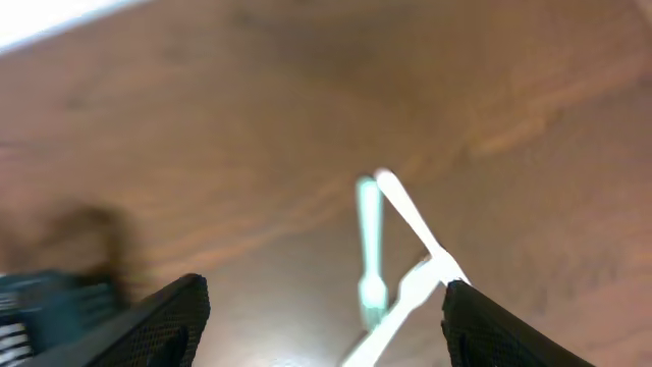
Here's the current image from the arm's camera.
<question>Distance, the surface at (281, 182) to the forks @ (416, 286)?
Options: 0.104 meters | 0.339 meters | 0.188 meters | 0.058 meters</question>
<answer>0.188 meters</answer>
<question>Estimate depth: the forks @ (416, 286).
Options: 0.210 meters | 0.360 meters</question>
<answer>0.360 meters</answer>
<question>Tell me the distance from the viewpoint to the surface at (289, 277).
Options: 0.049 meters | 0.096 meters | 0.365 meters | 0.187 meters</question>
<answer>0.365 meters</answer>
<question>How far from the camera would you say the surface at (377, 114) is?
Options: 0.645 meters | 0.387 meters</question>
<answer>0.387 meters</answer>
<question>How far does the surface at (281, 182) lie from the point of view of this shot?
Options: 0.735 meters | 1.425 meters | 0.379 meters | 0.196 meters</question>
<answer>0.379 meters</answer>
<question>Range to the surface at (393, 48)?
Options: 0.220 meters | 0.121 meters | 0.398 meters</question>
<answer>0.398 meters</answer>
<question>Give the depth of the surface at (633, 98) relative to the camera.
Options: 1.186 meters | 0.217 meters | 0.673 meters | 0.382 meters</question>
<answer>0.382 meters</answer>
<question>Could you tell me how far apart the surface at (633, 98) and the surface at (377, 114) really are?
Options: 0.431 meters | 0.298 meters</question>
<answer>0.298 meters</answer>
